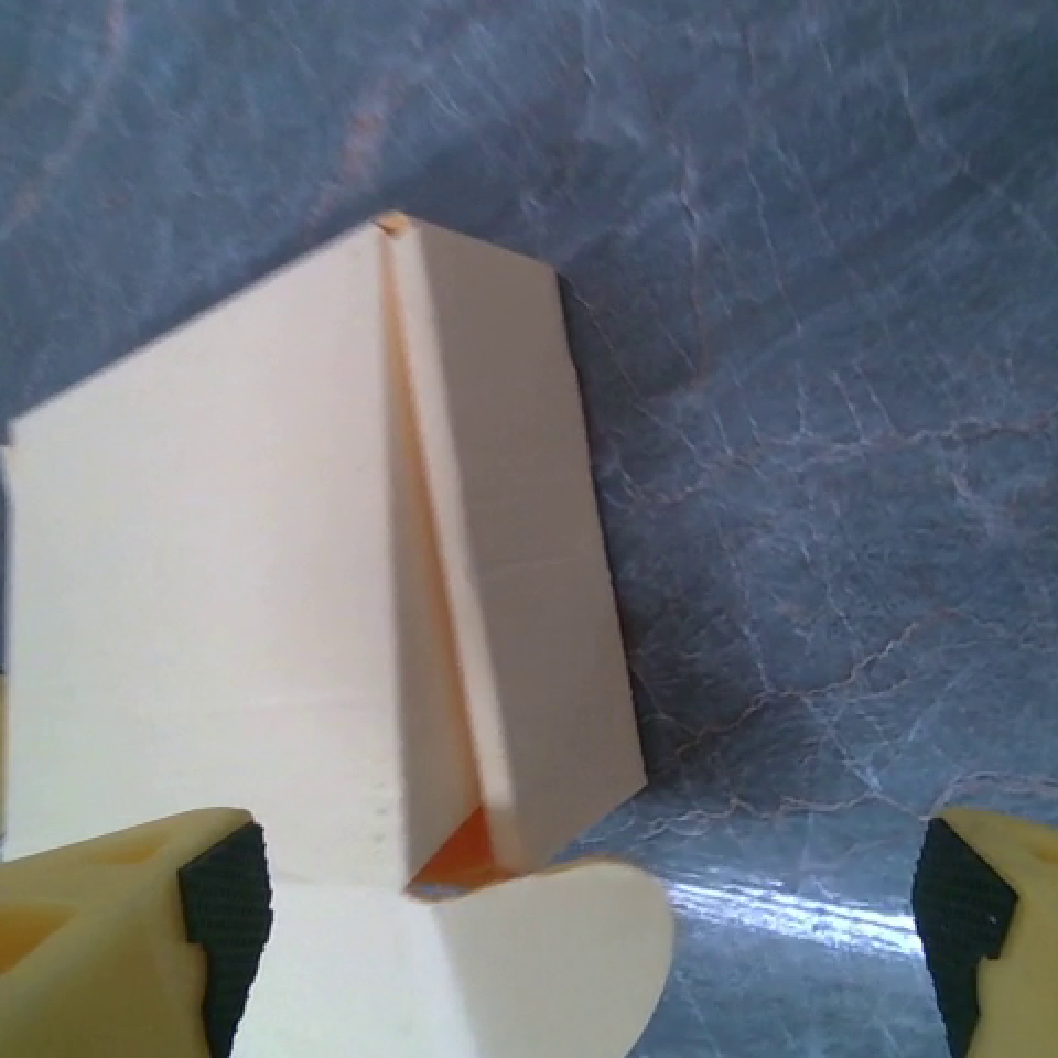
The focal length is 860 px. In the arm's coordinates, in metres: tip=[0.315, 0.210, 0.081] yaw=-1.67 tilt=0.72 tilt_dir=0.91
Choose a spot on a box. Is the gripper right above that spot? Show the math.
Box: pixel (228, 598)
Where the gripper would land: (816, 701)
Error right in the picture ≈ -0.085 m
Error up in the picture ≈ 0.017 m
Picture right, in the arm's axes = (cos(yaw), sin(yaw)) = (cos(-1.67), sin(-1.67)) = (-0.099, -0.995)
Picture up, in the arm's axes = (-sin(yaw), cos(yaw)) = (0.995, -0.099)
Move = error right × picture right + error up × picture up = -0.085 × (-0.099, -0.995) + 0.017 × (0.995, -0.099) = (0.025, 0.083) m
Target = tip + move = (0.315, 0.210) + (0.025, 0.083) = (0.340, 0.293) m
Length of the move = √(0.025² + 0.083²) = 0.087 m
Lined up (within 0.02 m)? 0.087 ≥ 0.02, so no
